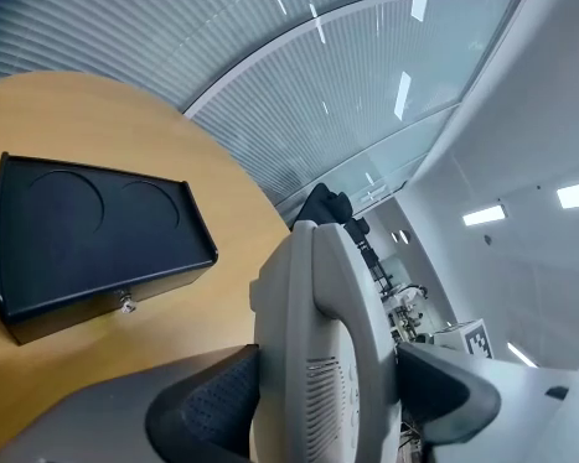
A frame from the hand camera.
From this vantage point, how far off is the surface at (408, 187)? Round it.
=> 4.0 metres.
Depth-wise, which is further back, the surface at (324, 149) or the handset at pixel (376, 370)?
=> The surface at (324, 149).
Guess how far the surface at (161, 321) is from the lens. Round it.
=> 0.2 metres.
